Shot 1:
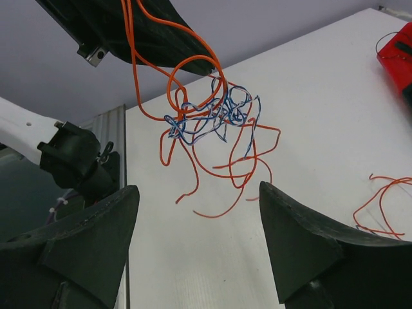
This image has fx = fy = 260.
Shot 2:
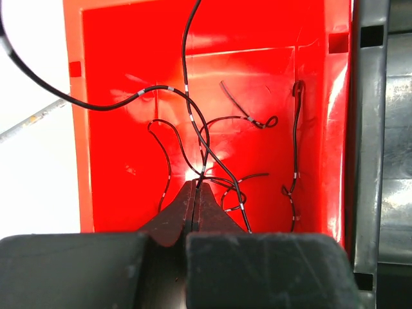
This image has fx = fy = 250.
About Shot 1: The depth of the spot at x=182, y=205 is 426 mm.
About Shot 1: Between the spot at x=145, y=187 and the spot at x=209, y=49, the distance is 346 mm.
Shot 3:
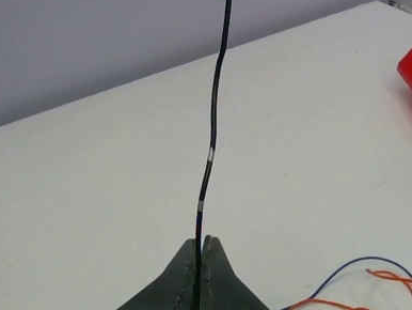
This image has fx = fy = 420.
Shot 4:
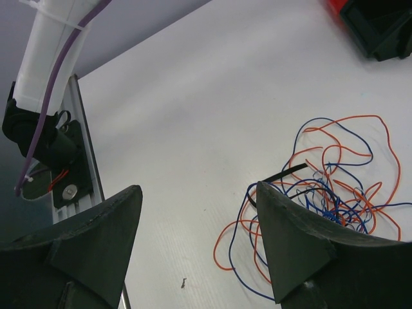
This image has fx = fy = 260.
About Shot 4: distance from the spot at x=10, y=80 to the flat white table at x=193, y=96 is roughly 469 mm
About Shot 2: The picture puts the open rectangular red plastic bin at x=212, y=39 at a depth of 152 mm.
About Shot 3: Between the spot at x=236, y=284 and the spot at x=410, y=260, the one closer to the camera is the spot at x=236, y=284.
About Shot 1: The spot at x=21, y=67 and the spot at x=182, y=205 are 507 mm apart.
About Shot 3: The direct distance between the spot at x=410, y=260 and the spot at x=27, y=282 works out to 301 mm.
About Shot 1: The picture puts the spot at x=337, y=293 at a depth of 64 mm.
